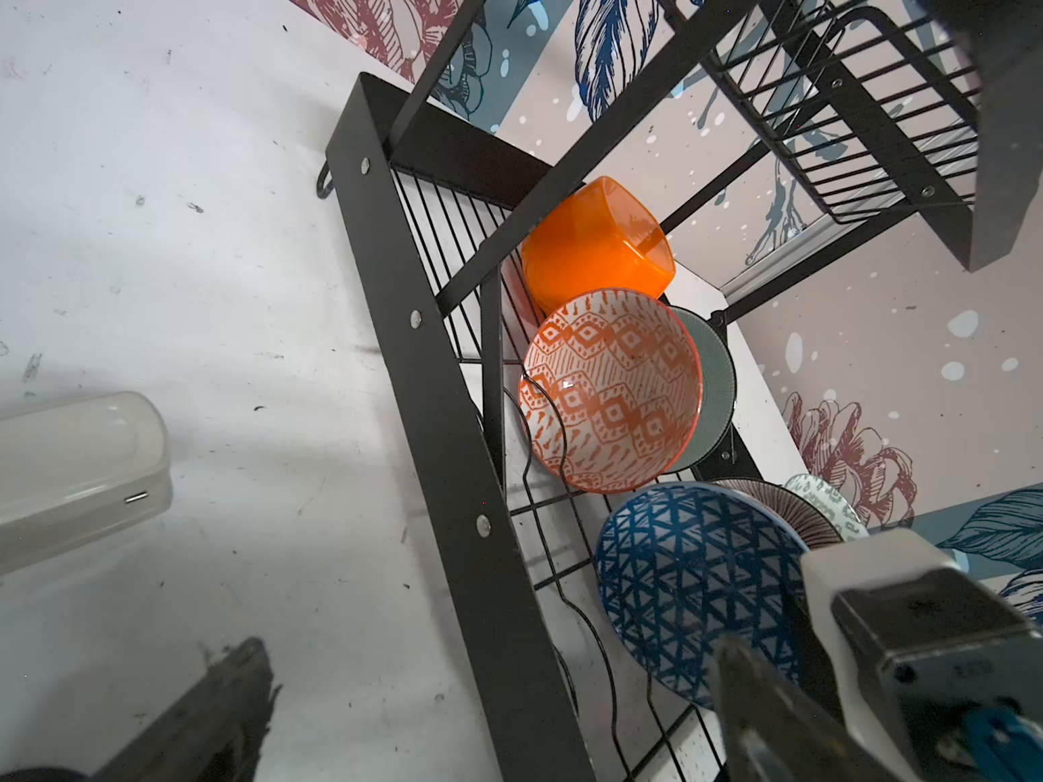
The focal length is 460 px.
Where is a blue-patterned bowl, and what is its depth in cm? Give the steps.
Position in the image: (696, 555)
Endpoints: (692, 700), (705, 484)
Span in pixels = sqrt((705 - 692)^2 + (700 - 484)^2) = 216 px
Physical span: about 11.3 cm
Distance = focal length * physical span / span in pixels = 460 * 11.3 / 216 = 24.1 cm
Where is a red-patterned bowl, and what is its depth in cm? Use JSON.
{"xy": [610, 364], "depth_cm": 32.1}
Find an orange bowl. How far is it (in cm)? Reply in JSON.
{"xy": [596, 246], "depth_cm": 32.6}
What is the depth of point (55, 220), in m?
0.194
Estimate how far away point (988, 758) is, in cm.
10.6
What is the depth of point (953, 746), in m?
0.107
